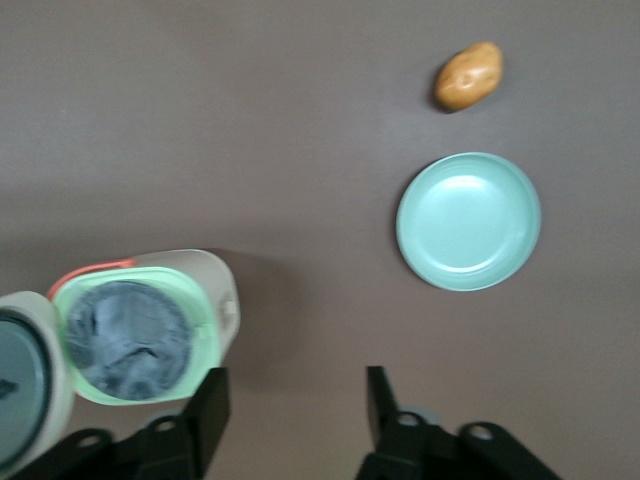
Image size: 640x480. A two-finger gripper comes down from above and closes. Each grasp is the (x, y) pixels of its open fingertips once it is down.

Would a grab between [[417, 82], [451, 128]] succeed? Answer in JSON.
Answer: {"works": false, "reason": "slips"}

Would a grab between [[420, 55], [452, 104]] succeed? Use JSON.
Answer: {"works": false, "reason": "finger_hits_object"}

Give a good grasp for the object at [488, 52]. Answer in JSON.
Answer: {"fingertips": [[448, 52], [484, 106]]}

